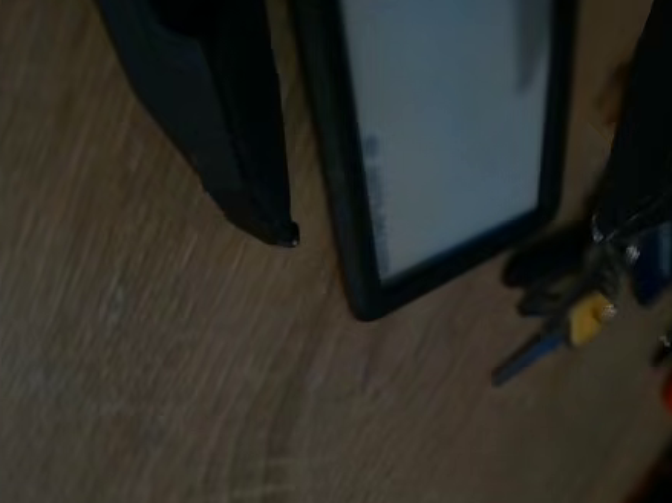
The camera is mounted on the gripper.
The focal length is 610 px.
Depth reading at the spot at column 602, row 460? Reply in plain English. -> Somewhere near 11.2 inches.
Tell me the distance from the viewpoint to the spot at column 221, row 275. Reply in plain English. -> Approximately 4.8 inches.
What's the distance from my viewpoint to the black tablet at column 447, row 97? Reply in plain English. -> I'd estimate 5.2 inches.
